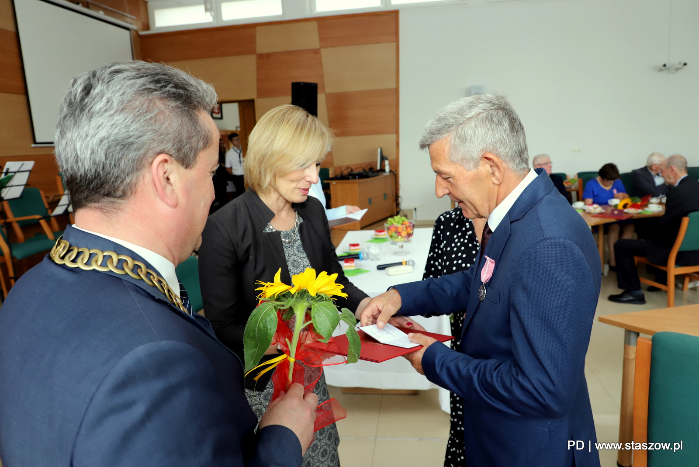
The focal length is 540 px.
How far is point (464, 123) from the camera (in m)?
1.514
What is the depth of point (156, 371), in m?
0.839
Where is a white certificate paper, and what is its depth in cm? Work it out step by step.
Position in the image: (389, 335)
Endpoints: (361, 326), (419, 345)
Apparent span = √((419 - 361)² + (345 - 326)²) = 61 px
Actual span ≈ 19.9 cm
Depth = focal length × actual span / apparent span = 540 × 19.9 / 61 = 176.2 cm
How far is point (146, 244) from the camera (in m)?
1.017
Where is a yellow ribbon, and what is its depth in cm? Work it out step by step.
Position in the image: (271, 363)
Endpoints: (245, 375), (292, 356)
Apparent span = √((292 - 245)² + (375 - 356)²) = 51 px
Actual span ≈ 11.7 cm
Depth = focal length × actual span / apparent span = 540 × 11.7 / 51 = 123.9 cm
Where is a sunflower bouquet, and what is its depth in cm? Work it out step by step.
Position in the image: (299, 335)
Endpoints: (293, 276), (316, 428)
Apparent span = √((316 - 293)² + (428 - 276)²) = 154 px
Actual span ≈ 35.6 cm
Depth = focal length × actual span / apparent span = 540 × 35.6 / 154 = 124.8 cm
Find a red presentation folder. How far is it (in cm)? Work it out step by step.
Position in the image: (384, 349)
Endpoints: (340, 349), (452, 338)
Apparent span = √((452 - 340)² + (349 - 338)²) = 113 px
Actual span ≈ 33.2 cm
Depth = focal length × actual span / apparent span = 540 × 33.2 / 113 = 158.7 cm
